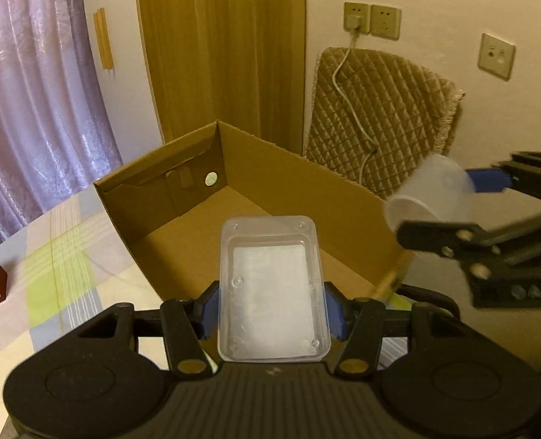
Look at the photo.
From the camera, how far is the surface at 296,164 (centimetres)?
32.6 cm
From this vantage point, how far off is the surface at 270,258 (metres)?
0.150 m
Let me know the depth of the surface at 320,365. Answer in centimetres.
6.1 cm
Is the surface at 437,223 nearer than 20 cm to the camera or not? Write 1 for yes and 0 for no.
1
